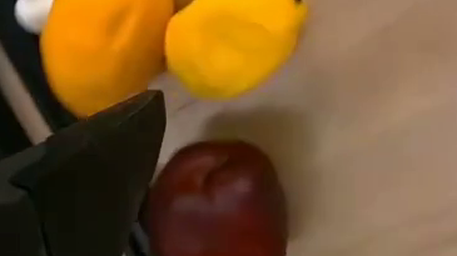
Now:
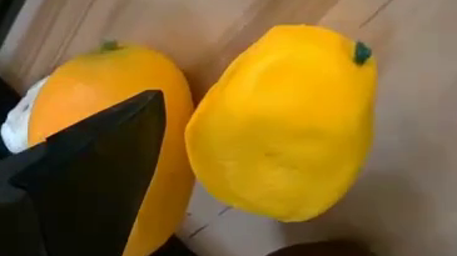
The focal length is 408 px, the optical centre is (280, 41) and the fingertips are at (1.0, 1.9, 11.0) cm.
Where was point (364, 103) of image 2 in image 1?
[294, 23]
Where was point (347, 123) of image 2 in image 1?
[280, 27]
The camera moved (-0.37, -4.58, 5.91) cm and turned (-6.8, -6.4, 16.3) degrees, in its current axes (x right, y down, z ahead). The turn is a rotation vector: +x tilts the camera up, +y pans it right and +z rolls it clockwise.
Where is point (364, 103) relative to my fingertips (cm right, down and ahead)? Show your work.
In image 1: (294, 23)
Lens distortion: small
Without the rotation = (294, 23) rotated by (6.8, 6.4, -16.3) degrees = (327, -36)
Shift in y = -36 - 103 = -139 px
Pixels from centre = -36 - 41 = -77 px
Depth = (focal length · move down - pixels from centre · move ahead) / shift = (408 · (-4.58) - (-77) · 5.91) / (-139) = (-1868.64 - (-455.07)) / (-139) = -1413.57 / (-139) = 10.2 cm
Right of the camera = (x - centre x) · depth / focal length = (364 - 280) · 10.2 / 408 = 2.1 cm
Down from the camera = (y - centre y) · depth / focal length = (103 - 41) · 10.2 / 408 = 1.6 cm
Offset = (right, down, depth) - fingertips = (2.1, 1.6, 10.2) - (1.0, 1.9, 11.0) = (1.1, -0.3, -0.8) cm
Between the fingers? yes
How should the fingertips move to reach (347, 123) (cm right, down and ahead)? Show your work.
In image 1: (280, 27)
Lens distortion: small
Without the rotation = (280, 27) rotated by (6.8, 6.4, -16.3) degrees = (315, -27)
Shift in y = -27 - 123 = -150 px
Pixels from centre = -27 - 41 = -68 px
Depth = (focal length · move down - pixels from centre · move ahead) / shift = (408 · (-4.58) - (-68) · 5.91) / (-150) = (-1868.64 - (-401.88)) / (-150) = -1466.76 / (-150) = 9.8 cm
Right of the camera = (x - centre x) · depth / focal length = (347 - 280) · 9.8 / 408 = 1.6 cm
Down from the camera = (y - centre y) · depth / focal length = (123 - 41) · 9.8 / 408 = 2.0 cm
Offset = (right, down, depth) - fingertips = (1.6, 2.0, 9.8) - (1.0, 1.9, 11.0) = (0.6, 0.1, -1.2) cm
Between the fingers? yes
